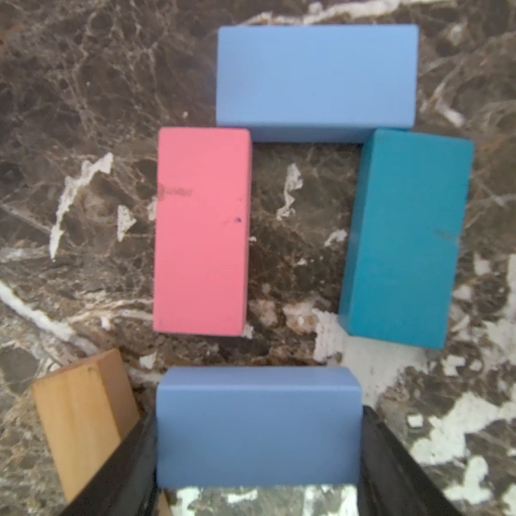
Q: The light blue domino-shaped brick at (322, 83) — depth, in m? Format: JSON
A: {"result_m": 0.088}
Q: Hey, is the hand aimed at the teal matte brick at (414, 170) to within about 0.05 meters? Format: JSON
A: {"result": false}
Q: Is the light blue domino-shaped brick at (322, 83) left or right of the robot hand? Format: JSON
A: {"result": "right"}
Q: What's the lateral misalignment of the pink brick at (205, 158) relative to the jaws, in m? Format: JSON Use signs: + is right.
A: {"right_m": -0.017}
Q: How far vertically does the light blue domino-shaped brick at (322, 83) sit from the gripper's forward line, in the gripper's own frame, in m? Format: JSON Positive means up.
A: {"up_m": 0.093}
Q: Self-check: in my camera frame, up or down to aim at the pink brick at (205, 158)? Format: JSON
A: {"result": "up"}
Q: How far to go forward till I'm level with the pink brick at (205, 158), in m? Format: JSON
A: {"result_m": 0.031}
